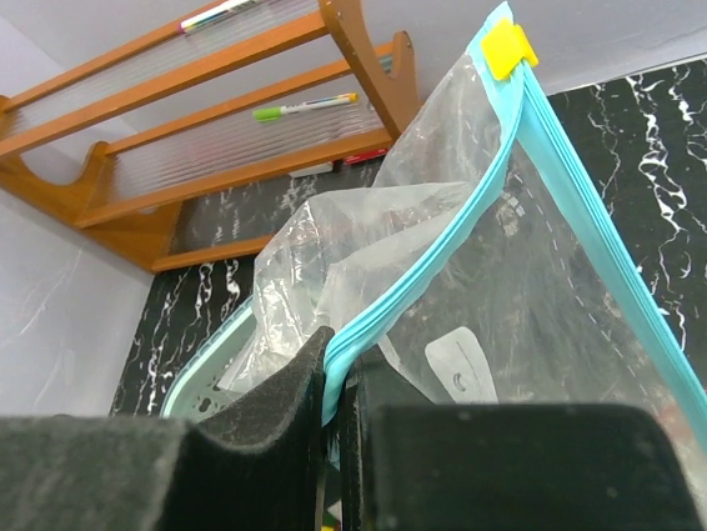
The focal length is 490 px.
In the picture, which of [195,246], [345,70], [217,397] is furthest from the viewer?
[195,246]

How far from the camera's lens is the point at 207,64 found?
425 millimetres

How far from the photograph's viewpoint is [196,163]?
62.7 cm

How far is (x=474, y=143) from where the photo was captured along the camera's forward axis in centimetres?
16.5

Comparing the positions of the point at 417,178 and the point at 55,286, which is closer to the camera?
the point at 417,178

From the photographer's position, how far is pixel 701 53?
54.5cm

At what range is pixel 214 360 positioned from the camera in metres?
0.433

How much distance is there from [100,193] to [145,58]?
27.2 cm

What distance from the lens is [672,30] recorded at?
1.794 feet

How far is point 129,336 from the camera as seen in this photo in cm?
76.4

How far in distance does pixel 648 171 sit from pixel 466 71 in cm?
44.4

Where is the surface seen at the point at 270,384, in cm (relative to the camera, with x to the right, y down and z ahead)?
(-1.6, 2.3, 9.4)

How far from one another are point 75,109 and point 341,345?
0.553 m

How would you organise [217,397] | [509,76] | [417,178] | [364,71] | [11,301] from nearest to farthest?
1. [509,76]
2. [417,178]
3. [364,71]
4. [217,397]
5. [11,301]

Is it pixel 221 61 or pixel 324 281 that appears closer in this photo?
pixel 324 281

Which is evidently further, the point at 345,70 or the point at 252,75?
the point at 252,75

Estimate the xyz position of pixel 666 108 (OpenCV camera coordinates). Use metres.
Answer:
(0.346, -0.174, 0.534)

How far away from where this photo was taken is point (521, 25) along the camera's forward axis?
1.872ft

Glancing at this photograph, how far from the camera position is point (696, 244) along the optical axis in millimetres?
454

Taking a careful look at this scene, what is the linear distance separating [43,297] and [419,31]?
0.605m

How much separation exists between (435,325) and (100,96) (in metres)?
0.493

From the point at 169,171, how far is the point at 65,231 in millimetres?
198

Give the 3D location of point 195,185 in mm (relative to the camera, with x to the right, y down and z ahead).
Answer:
(-187, -95, 590)
